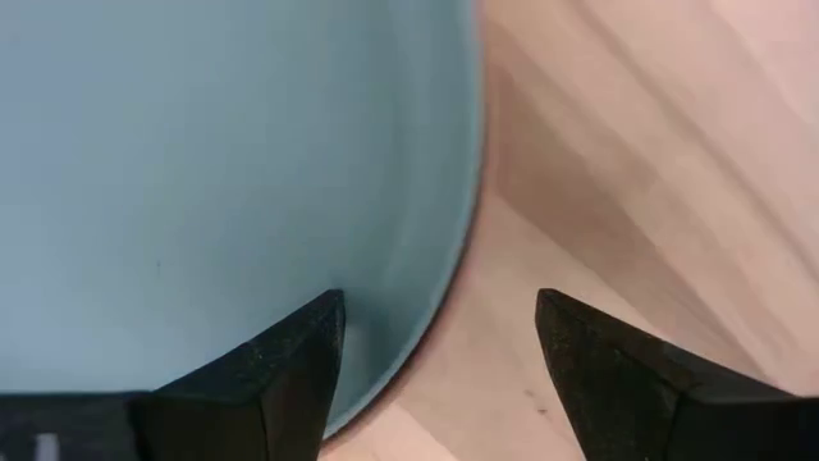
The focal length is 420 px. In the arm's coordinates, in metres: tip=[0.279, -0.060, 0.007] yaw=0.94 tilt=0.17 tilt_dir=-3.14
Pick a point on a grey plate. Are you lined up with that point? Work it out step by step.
Grey plate: at (239, 136)
Where the gripper would land: (448, 284)
Error right in the image ≈ -0.059 m
Error up in the image ≈ 0.042 m
Image right, in the arm's axes = (cos(yaw), sin(yaw)) = (cos(0.94), sin(0.94)) = (0.590, 0.808)
Image up, in the arm's axes = (-sin(yaw), cos(yaw)) = (-0.808, 0.590)
Move = error right * image right + error up * image up = -0.059 * (0.590, 0.808) + 0.042 * (-0.808, 0.590) = (-0.069, -0.023) m
Goal = tip + move = (0.279, -0.060) + (-0.069, -0.023) = (0.210, -0.083) m
Distance to move = sqrt((-0.069)^2 + (-0.023)^2) = 0.073 m
Lined up (within 0.02 m)? 0.073 >= 0.02, so no
